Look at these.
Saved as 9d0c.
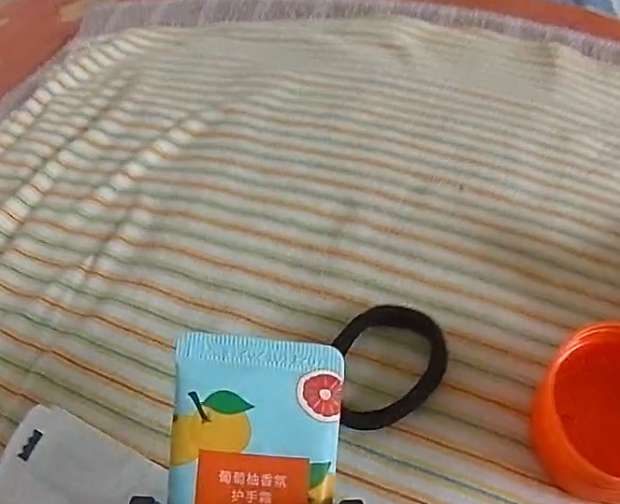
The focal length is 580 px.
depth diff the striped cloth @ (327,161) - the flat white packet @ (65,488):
106 millimetres
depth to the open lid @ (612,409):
149 millimetres
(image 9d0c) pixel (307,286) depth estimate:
196 millimetres
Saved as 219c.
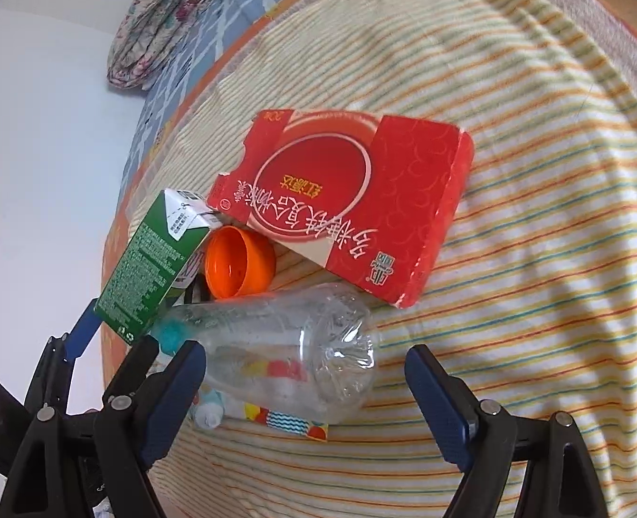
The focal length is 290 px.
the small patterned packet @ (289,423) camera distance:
146 millimetres
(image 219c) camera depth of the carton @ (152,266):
155 millimetres
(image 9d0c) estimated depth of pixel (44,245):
224 millimetres
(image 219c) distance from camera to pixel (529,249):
92 millimetres
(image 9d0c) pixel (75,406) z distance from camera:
169 millimetres
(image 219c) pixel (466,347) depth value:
102 millimetres
